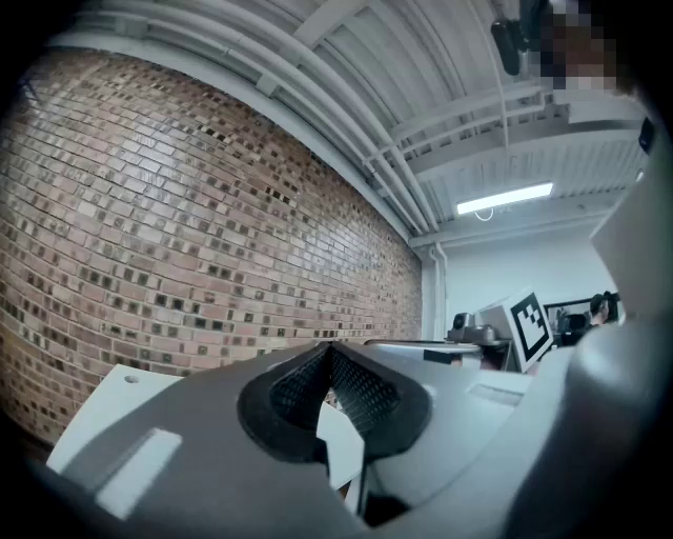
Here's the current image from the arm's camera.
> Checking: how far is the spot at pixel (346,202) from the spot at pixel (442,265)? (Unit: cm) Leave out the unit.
228.3
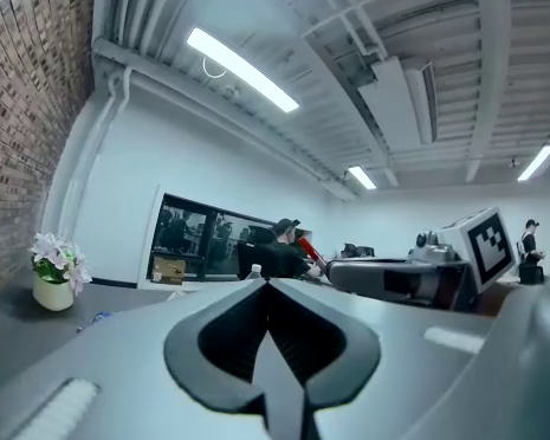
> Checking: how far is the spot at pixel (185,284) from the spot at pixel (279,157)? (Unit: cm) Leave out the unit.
256.6
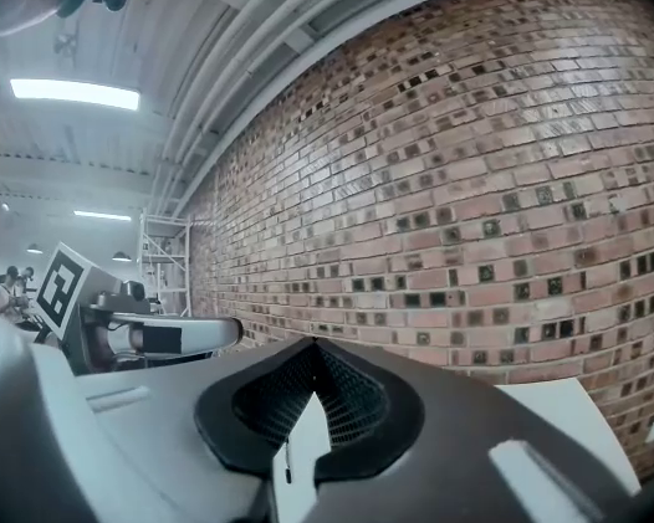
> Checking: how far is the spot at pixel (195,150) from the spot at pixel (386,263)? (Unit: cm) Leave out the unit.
245.9
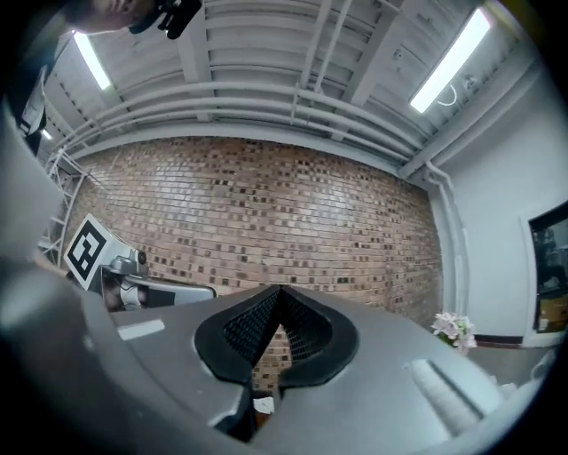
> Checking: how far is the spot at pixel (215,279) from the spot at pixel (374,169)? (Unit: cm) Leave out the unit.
208.2
